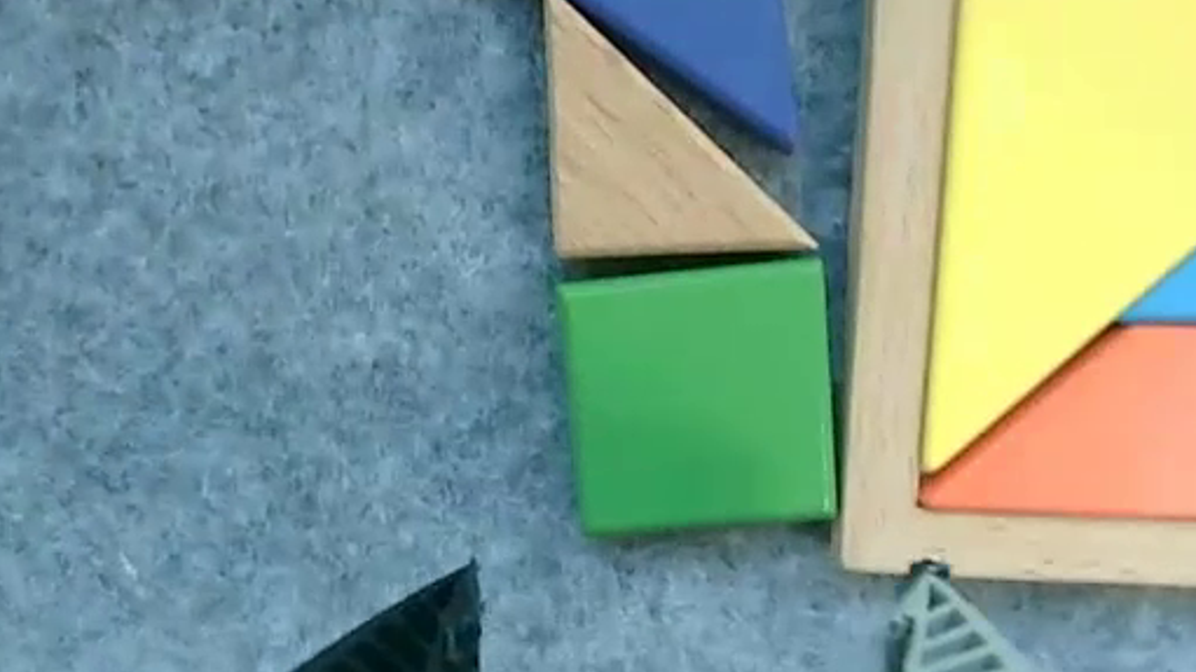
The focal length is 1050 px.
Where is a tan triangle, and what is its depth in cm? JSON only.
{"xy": [644, 172], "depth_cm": 13.7}
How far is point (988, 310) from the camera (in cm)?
13.6
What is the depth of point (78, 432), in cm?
16.0
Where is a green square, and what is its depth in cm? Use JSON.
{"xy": [696, 394], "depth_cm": 14.2}
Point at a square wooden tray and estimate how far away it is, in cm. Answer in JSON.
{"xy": [869, 225], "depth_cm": 13.6}
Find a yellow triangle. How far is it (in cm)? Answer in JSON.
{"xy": [1101, 104], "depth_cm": 13.0}
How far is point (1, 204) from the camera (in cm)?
15.5
